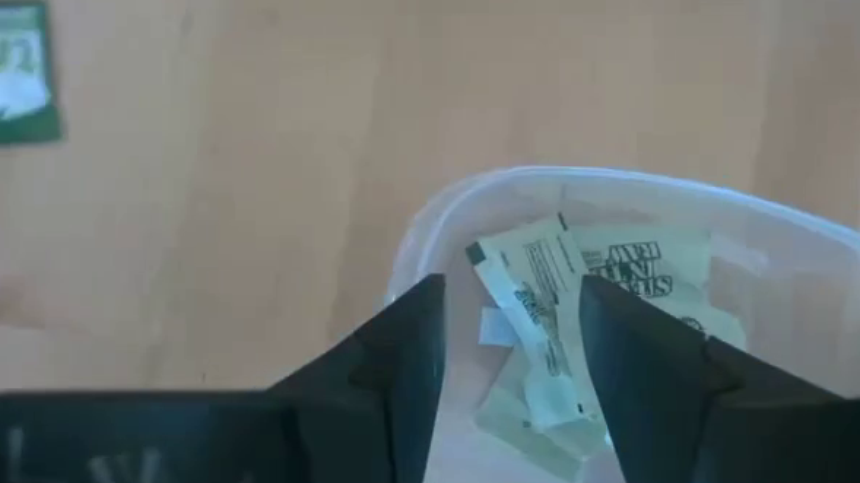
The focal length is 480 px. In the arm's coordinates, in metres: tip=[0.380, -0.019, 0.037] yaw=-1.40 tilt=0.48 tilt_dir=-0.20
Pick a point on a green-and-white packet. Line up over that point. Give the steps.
Green-and-white packet: pixel (526, 260)
Going straight down, the gripper lands at: (472, 297)
Gap right in the image ≈ 0.015 m
Gap up in the image ≈ 0.012 m
Image right, in the arm's axes = (cos(yaw), sin(yaw)) = (cos(-1.40), sin(-1.40)) = (0.170, -0.985)
Image up, in the arm's axes = (-sin(yaw), cos(yaw)) = (0.985, 0.170)
Move = gap right × image right + gap up × image up = 0.015 × (0.170, -0.985) + 0.012 × (0.985, 0.170) = (0.014, -0.013) m
Target = tip + move = (0.380, -0.019) + (0.014, -0.013) = (0.394, -0.032) m
Length of the move = √(0.014² + (-0.013)²) = 0.019 m
Already lined up (within 0.02 m)? 0.019 < 0.02, so yes
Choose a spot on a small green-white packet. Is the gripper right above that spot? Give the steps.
Small green-white packet: pixel (29, 113)
Going straight down, the gripper lands at: (472, 297)
Gap right in the image ≈ -0.128 m
Gap up in the image ≈ 0.053 m
Image right, in the arm's axes = (cos(yaw), sin(yaw)) = (cos(-1.40), sin(-1.40)) = (0.170, -0.985)
Image up, in the arm's axes = (-sin(yaw), cos(yaw)) = (0.985, 0.170)
Move = gap right × image right + gap up × image up = -0.128 × (0.170, -0.985) + 0.053 × (0.985, 0.170) = (0.030, 0.135) m
Target = tip + move = (0.380, -0.019) + (0.030, 0.135) = (0.410, 0.116) m
Length of the move = √(0.030² + 0.135²) = 0.138 m
Lined up (within 0.02 m)? 0.138 ≥ 0.02, so no
